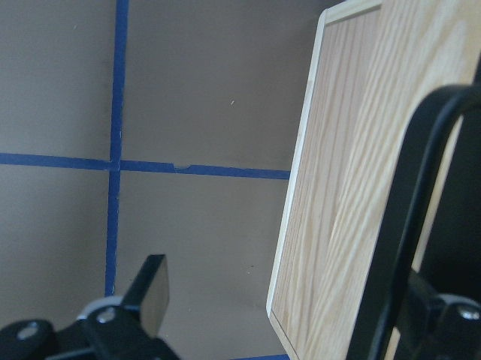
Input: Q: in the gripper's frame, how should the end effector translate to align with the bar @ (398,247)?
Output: 4 cm to the right, 2 cm up
